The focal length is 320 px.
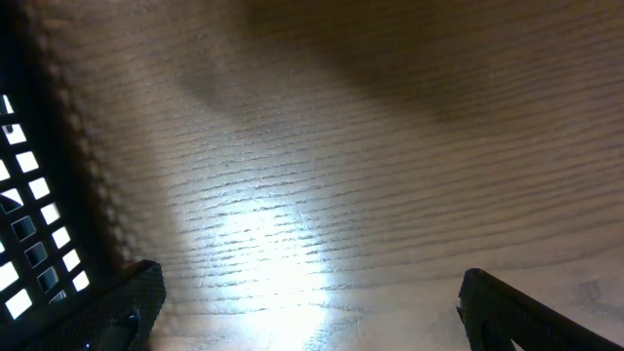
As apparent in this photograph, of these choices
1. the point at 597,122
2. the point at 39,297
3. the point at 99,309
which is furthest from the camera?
the point at 597,122

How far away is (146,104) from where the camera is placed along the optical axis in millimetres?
152

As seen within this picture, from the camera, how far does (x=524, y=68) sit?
0.480 ft

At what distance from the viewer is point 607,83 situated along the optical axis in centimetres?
14.8

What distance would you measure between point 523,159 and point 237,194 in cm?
14.7

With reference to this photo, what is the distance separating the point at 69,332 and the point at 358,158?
127 mm

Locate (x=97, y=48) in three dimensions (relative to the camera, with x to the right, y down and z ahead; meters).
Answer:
(-0.098, -0.058, 0.145)

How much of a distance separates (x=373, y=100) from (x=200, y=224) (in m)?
0.111

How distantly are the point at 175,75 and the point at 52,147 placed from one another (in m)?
0.070

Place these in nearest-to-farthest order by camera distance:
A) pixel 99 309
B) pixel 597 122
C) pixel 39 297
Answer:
pixel 99 309, pixel 39 297, pixel 597 122

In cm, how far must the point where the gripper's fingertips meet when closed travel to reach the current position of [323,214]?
7.5

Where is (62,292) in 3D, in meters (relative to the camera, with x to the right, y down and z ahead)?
(-0.111, 0.053, 0.141)

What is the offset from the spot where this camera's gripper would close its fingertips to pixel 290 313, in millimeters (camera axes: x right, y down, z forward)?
(-11, 48, 92)

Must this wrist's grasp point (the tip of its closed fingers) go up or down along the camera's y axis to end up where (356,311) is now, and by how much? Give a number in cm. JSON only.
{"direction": "down", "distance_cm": 4.6}

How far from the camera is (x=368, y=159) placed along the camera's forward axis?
0.523 feet

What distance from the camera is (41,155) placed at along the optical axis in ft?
0.475

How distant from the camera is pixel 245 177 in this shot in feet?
0.534

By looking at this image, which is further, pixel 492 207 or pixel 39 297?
pixel 492 207

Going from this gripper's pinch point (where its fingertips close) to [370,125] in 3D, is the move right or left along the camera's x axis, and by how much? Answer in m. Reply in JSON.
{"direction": "right", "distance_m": 0.030}

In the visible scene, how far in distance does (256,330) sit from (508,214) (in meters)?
0.157

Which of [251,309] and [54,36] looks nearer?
[54,36]

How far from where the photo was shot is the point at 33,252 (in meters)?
0.131

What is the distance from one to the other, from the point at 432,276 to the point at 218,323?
128mm

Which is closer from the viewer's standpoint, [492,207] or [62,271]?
[62,271]

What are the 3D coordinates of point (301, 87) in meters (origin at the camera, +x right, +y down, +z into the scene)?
(-0.003, -0.041, 0.150)

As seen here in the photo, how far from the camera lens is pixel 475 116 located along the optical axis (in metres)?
0.153

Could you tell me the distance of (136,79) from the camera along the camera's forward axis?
149 millimetres
